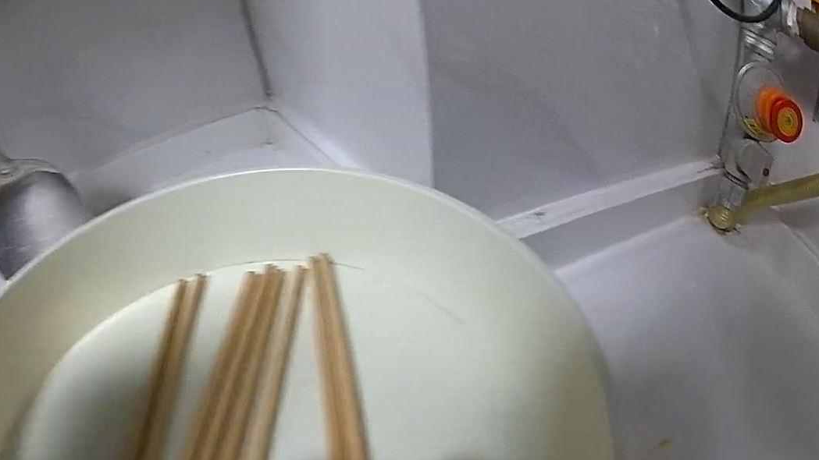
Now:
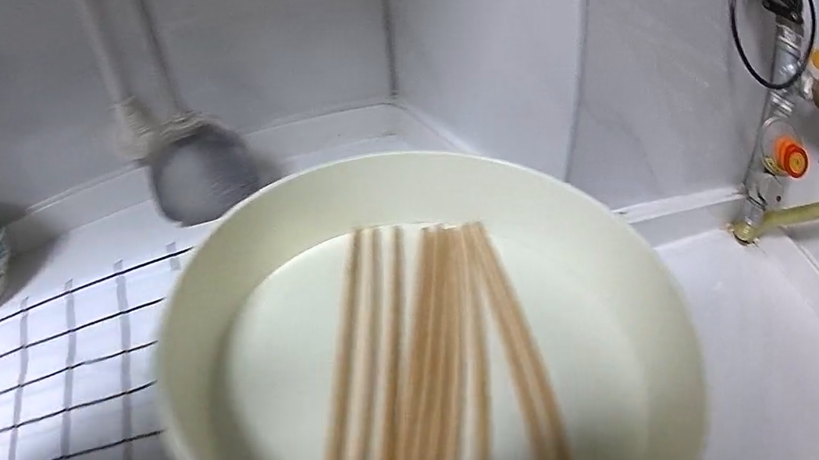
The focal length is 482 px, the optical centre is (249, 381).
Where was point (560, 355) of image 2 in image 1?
[409, 449]
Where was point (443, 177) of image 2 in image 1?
[266, 201]
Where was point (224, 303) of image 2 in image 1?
[5, 397]
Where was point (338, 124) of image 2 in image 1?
[202, 140]
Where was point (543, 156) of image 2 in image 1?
[405, 149]
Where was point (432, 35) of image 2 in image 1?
[282, 17]
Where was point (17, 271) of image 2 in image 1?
out of view
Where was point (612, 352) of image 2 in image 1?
[498, 436]
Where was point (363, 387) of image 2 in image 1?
out of view
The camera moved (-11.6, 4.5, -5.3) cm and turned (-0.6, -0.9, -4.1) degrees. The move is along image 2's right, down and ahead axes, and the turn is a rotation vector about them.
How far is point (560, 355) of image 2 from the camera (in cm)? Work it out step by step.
Same point in image 1: (409, 449)
Lens distortion: too large to triangulate
Estimated depth: about 23.8 cm
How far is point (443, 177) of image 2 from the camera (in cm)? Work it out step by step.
Same point in image 1: (266, 201)
Lens distortion: too large to triangulate
Estimated depth: about 29.6 cm
